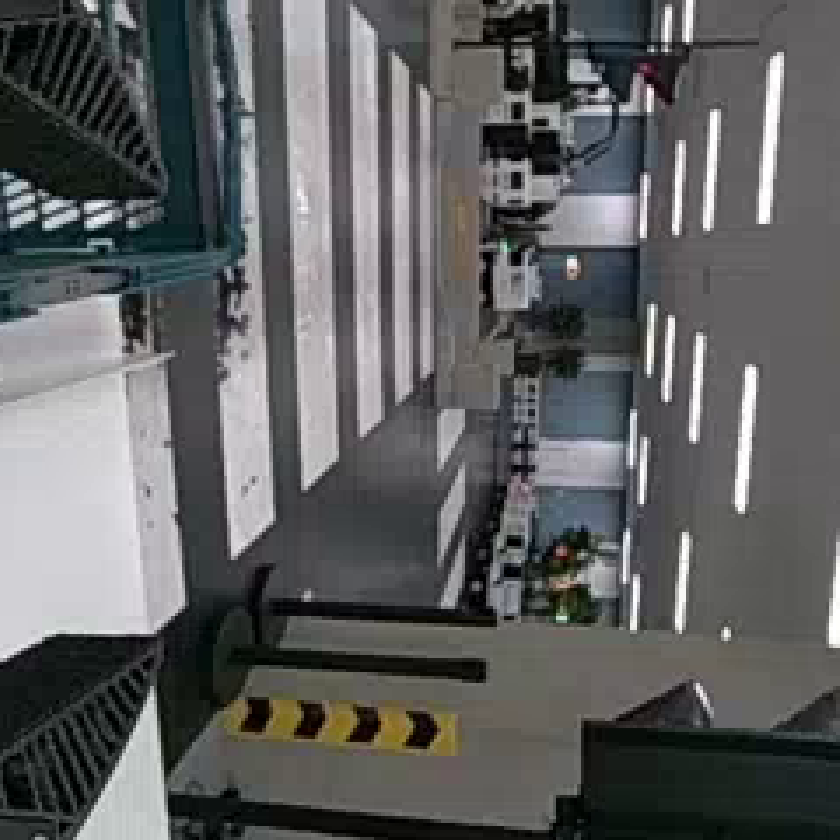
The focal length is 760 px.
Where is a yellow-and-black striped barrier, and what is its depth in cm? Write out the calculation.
Pixel: (306, 722)
Edge pixels: (229, 714), (455, 736)
Apparent size = sqrt((455 - 229)**2 + (736 - 714)**2) = 227 px
Physical size ~ 76.3 cm
Depth = focal length * physical size / apparent size = 760 * 76.3 / 227 = 255.5 cm
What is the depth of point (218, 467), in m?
2.46
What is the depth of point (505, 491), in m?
12.64
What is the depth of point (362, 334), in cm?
414.6
